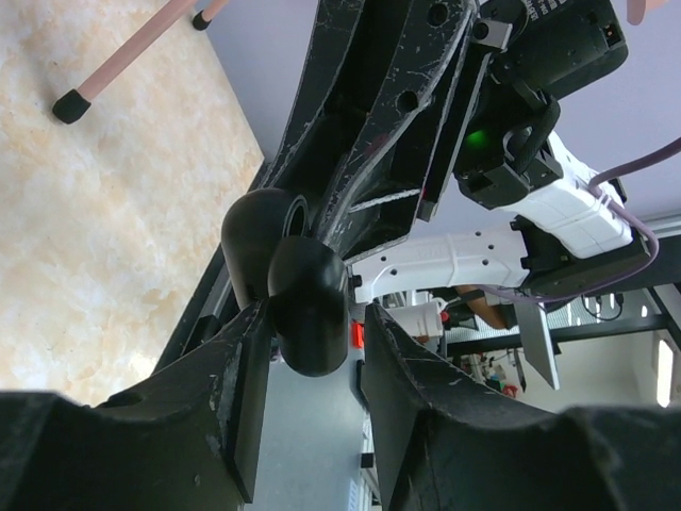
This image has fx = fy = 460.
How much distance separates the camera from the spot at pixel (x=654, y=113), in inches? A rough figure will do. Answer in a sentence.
The camera sees the spot at pixel (x=654, y=113) at a depth of 28in.
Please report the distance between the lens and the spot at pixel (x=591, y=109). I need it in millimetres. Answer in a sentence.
From the lens, the spot at pixel (x=591, y=109) is about 719mm away.
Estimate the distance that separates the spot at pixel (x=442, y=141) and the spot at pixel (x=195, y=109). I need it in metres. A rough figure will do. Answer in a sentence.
The spot at pixel (x=195, y=109) lies at a distance from the spot at pixel (x=442, y=141) of about 0.45m.
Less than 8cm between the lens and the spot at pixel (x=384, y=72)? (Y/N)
N
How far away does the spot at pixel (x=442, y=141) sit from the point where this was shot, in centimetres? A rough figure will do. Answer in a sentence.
The spot at pixel (x=442, y=141) appears at a camera distance of 21cm.
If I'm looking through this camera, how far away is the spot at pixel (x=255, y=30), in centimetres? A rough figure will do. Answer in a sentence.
The camera is separated from the spot at pixel (x=255, y=30) by 68cm.
